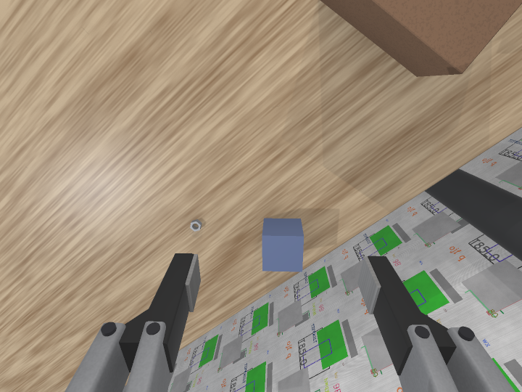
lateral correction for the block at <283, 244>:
right
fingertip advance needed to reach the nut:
0.207 m
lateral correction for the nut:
left: 0.095 m
